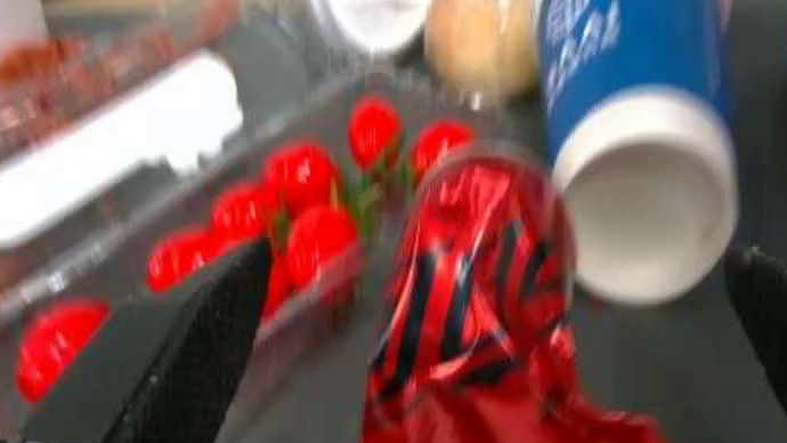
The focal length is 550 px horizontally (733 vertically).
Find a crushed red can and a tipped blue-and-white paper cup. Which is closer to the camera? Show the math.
Crushed red can: pixel (493, 364), depth ≈ 14.2 cm
Tipped blue-and-white paper cup: pixel (634, 104), depth ≈ 16.9 cm
Compare the depths: 14.2 < 16.9
Closer: crushed red can
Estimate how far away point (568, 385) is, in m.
0.126
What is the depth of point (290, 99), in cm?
31.8
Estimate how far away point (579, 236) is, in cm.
19.0
